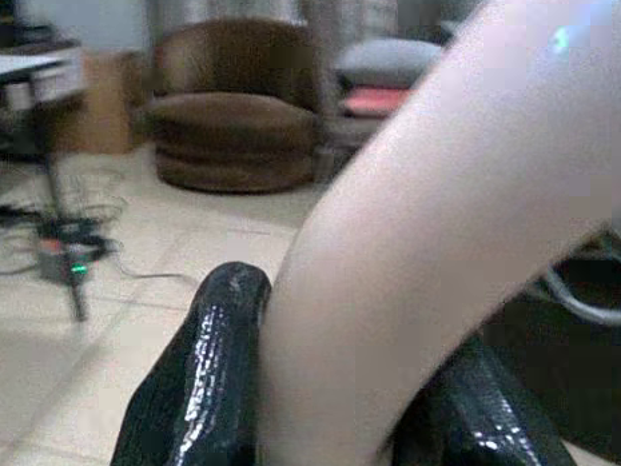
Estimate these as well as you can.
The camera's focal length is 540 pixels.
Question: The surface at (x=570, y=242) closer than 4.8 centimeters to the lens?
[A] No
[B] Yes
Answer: A

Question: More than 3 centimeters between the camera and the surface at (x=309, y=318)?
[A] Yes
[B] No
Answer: A

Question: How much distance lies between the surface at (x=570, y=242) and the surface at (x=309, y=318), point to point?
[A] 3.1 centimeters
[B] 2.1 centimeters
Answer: A

